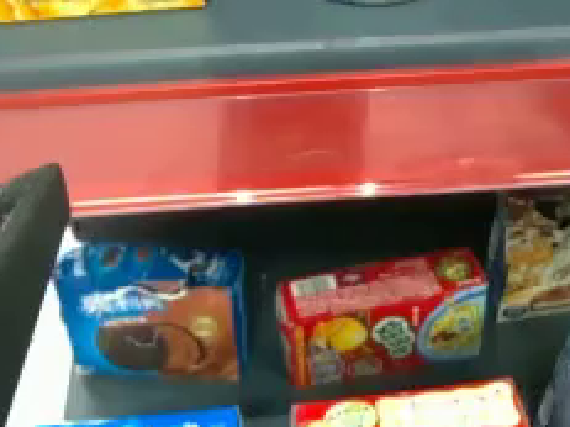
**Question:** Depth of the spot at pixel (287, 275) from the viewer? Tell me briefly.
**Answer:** From where the picture was taken, the spot at pixel (287, 275) is about 63.8 centimeters away.

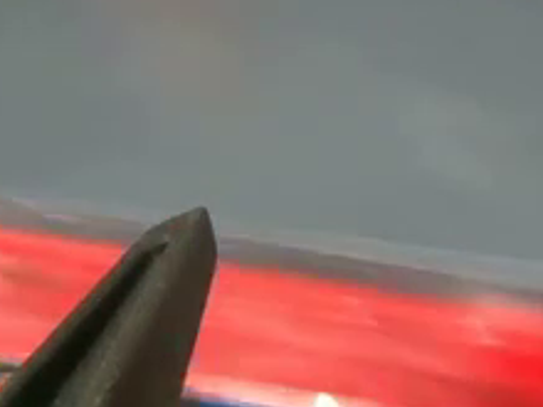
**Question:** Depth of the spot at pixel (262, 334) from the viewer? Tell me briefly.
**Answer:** From where the picture was taken, the spot at pixel (262, 334) is about 21.8 centimeters away.

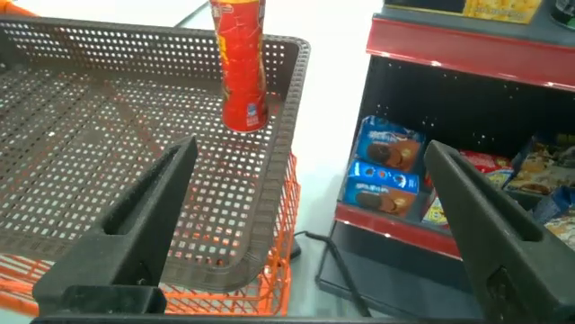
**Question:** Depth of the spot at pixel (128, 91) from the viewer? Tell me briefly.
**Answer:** From where the picture was taken, the spot at pixel (128, 91) is about 46.1 centimeters away.

